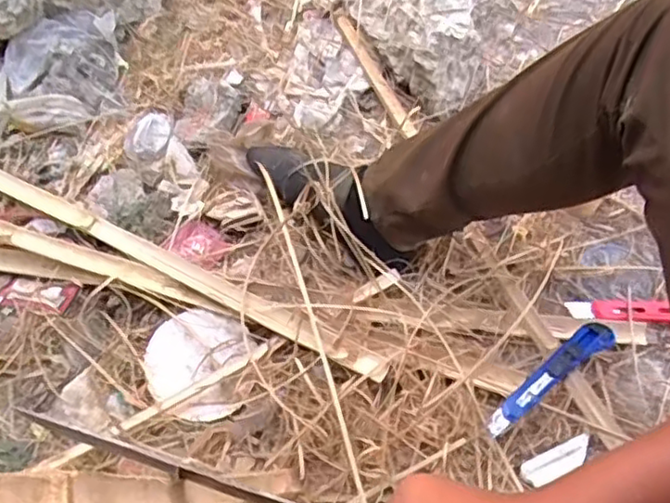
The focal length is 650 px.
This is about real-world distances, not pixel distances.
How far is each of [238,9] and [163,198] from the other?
35.5 cm

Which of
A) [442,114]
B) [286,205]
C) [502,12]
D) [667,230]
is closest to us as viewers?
[667,230]

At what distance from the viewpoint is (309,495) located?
26.52 inches

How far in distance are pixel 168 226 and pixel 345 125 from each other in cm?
27.2

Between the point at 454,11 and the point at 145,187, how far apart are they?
0.46 metres

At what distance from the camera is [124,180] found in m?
0.83

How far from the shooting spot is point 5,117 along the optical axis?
2.982 ft

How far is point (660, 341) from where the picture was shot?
0.70 meters

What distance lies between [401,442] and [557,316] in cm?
22.1

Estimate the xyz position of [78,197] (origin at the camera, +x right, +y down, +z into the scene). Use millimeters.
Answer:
(-330, -70, 858)

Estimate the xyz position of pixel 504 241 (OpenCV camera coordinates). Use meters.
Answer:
(0.204, -0.012, 0.778)

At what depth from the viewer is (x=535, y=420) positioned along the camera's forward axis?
2.248 feet

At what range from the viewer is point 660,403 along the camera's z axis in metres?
0.67

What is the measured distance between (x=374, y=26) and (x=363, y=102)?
10.5 centimetres

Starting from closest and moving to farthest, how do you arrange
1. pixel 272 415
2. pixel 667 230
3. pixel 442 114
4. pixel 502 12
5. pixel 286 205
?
pixel 667 230 → pixel 272 415 → pixel 286 205 → pixel 442 114 → pixel 502 12

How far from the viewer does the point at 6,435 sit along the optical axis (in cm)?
71.6

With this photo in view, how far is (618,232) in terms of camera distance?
767mm

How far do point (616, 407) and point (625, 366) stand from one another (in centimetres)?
4.7

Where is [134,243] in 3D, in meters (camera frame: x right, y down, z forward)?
(-0.236, -0.009, 0.785)

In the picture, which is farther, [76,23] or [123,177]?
[76,23]

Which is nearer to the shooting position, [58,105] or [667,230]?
[667,230]

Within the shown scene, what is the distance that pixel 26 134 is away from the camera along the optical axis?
3.003 feet

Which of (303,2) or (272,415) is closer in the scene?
(272,415)
